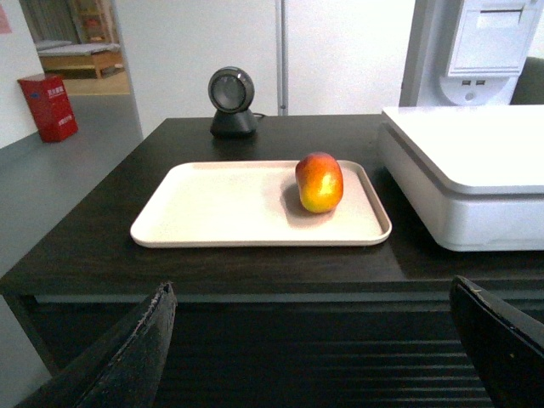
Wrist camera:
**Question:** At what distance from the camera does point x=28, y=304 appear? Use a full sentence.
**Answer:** From the viewpoint of this photo, point x=28, y=304 is 35.3 cm away.

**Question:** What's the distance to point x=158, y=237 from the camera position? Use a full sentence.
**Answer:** Point x=158, y=237 appears at a camera distance of 39.7 cm.

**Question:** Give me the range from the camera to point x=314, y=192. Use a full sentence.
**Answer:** The camera's distance to point x=314, y=192 comes out to 40.7 cm.

